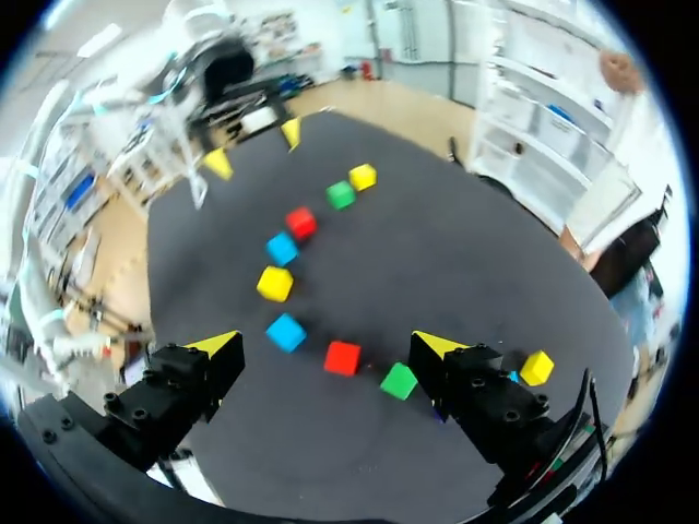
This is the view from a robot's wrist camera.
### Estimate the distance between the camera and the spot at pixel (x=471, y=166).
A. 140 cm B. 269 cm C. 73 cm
A

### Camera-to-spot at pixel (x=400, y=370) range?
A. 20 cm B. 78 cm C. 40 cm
A

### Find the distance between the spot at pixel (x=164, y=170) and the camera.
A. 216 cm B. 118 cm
A

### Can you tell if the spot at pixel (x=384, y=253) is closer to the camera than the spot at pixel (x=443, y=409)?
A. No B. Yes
A

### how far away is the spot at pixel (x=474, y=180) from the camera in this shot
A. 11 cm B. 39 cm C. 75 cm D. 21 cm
B

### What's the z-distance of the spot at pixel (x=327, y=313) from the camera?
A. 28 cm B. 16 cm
A

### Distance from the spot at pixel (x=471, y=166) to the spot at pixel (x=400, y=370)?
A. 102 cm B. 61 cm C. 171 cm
C

